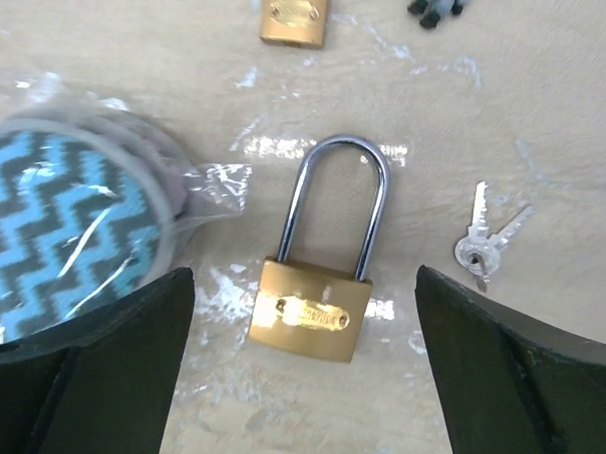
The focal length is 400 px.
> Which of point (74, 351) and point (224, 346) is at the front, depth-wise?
point (74, 351)
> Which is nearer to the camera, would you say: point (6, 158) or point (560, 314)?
point (6, 158)
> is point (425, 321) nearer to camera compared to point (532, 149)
yes
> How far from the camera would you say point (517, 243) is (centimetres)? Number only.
20.3
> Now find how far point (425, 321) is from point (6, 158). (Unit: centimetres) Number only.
17.0
